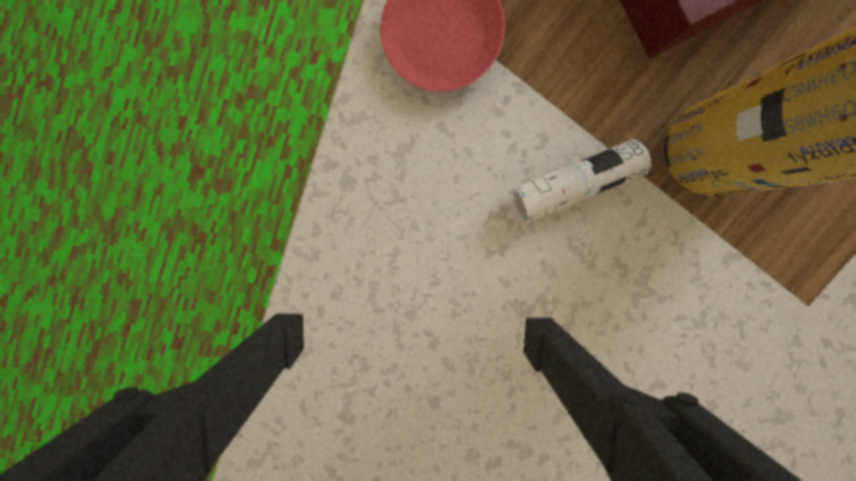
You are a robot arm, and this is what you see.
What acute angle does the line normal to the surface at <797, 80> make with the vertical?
roughly 90 degrees
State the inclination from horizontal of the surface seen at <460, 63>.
roughly 1 degree
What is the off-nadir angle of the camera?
roughly 4 degrees
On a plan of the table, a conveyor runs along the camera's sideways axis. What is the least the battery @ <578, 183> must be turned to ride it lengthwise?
roughly 22 degrees
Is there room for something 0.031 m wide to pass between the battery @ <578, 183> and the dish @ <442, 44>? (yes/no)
yes
